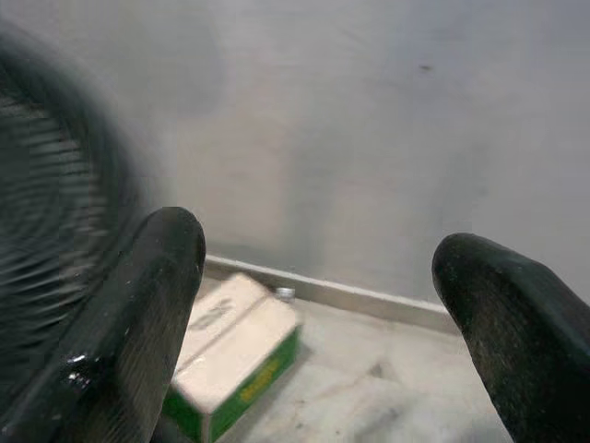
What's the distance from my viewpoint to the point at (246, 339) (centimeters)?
73.3 centimeters
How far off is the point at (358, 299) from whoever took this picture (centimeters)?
95.5 centimeters
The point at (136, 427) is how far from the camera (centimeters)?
6.6 centimeters
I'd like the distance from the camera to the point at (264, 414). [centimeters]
79.7 centimeters
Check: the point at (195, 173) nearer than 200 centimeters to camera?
Yes
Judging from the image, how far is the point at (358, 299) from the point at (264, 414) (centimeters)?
34.8 centimeters
